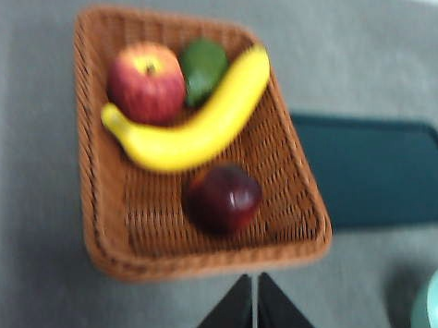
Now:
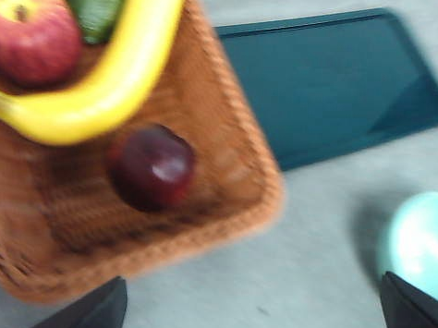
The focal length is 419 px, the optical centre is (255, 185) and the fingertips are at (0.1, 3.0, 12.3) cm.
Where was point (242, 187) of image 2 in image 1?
[296, 228]
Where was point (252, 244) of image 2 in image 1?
[294, 285]
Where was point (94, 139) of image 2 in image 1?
[178, 172]
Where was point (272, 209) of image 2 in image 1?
[322, 248]
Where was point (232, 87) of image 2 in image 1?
[297, 152]
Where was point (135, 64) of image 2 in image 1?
[224, 120]
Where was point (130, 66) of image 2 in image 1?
[220, 121]
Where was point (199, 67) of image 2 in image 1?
[271, 135]
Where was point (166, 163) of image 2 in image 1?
[240, 192]
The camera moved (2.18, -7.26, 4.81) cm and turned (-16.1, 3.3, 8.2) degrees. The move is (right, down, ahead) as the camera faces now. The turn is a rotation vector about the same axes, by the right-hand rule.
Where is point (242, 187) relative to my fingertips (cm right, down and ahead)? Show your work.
In image 1: (296, 228)
Lens distortion: small
Corrected for the turn = (296, 228) rotated by (16.1, -3.3, -8.2) degrees = (269, 105)
Shift in y = 105 - 187 = -82 px
Pixels from centre = 105 - 185 = -80 px
Depth = (focal length * move down - pixels from centre * move ahead) / shift = (419 * (-7.26) - (-80) * 4.81) / (-82) = (-3041.94 - (-384.8)) / (-82) = -2657.14 / (-82) = 32.4 cm
Right of the camera = (x - centre x) * depth / focal length = (242 - 255) * 32.4 / 419 = -1.0 cm
Down from the camera = (y - centre y) * depth / focal length = (187 - 185) * 32.4 / 419 = 0.2 cm
Offset = (right, down, depth) - fingertips = (-1.0, 0.2, 32.4) - (0.1, 3.0, 12.3) = (-1.1, -2.8, 20.1) cm
If I closed now, would that point be between the fingertips? no
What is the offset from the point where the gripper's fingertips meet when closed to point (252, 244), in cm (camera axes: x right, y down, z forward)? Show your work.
In image 1: (294, 285)
Lens distortion: small
Corrected for the turn = (294, 285) rotated by (16.1, -3.3, -8.2) degrees = (274, 161)
Shift in y = 161 - 244 = -83 px
Pixels from centre = 161 - 185 = -24 px
Depth = (focal length * move down - pixels from centre * move ahead) / shift = (419 * (-7.26) - (-24) * 4.81) / (-83) = (-3041.94 - (-115.44)) / (-83) = -2926.5 / (-83) = 35.3 cm
Right of the camera = (x - centre x) * depth / focal length = (252 - 255) * 35.3 / 419 = -0.3 cm
Down from the camera = (y - centre y) * depth / focal length = (244 - 185) * 35.3 / 419 = 5.0 cm
Offset = (right, down, depth) - fingertips = (-0.3, 5.0, 35.3) - (0.1, 3.0, 12.3) = (-0.4, 2.0, 23.0) cm
If I closed now, would that point be between the fingertips? no
